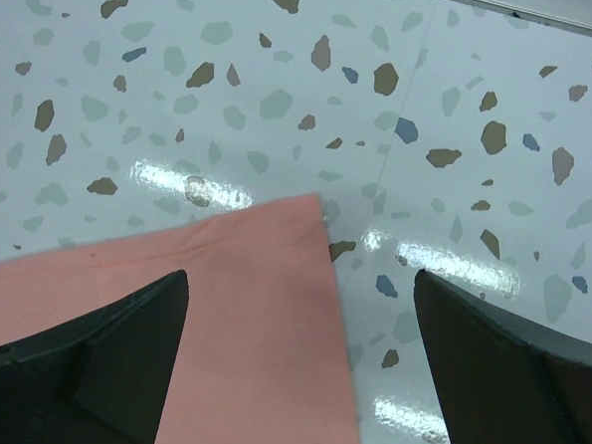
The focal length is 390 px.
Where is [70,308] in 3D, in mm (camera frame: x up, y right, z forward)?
(-55, -143, 247)

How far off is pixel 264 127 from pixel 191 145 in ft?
0.15

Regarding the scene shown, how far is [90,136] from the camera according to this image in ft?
0.81

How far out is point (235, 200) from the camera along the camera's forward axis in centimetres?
23.7

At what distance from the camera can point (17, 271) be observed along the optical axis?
0.824ft

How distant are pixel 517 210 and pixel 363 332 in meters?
0.11

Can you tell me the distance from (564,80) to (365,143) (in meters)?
0.12

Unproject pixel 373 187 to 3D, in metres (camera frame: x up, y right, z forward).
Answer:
(0.020, 0.045, 0.229)

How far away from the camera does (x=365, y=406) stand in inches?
8.91

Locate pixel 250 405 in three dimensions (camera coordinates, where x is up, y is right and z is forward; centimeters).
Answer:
(-11.1, -2.8, 23.3)

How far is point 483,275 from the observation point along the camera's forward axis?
0.22m

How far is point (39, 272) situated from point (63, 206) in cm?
4.5

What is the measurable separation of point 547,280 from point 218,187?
19.9 cm

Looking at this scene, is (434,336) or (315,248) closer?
(434,336)

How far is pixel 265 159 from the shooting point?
0.775 ft

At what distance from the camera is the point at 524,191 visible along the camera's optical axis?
22.0cm

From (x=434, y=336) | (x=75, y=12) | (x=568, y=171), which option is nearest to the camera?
(x=434, y=336)

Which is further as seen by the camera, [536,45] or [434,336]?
[536,45]

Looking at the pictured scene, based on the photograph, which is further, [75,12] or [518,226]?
[75,12]

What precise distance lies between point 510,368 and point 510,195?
0.551 ft

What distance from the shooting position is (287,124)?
235 millimetres

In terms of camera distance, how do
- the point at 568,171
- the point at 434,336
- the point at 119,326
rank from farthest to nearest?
the point at 568,171, the point at 434,336, the point at 119,326

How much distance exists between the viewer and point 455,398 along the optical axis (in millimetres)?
108
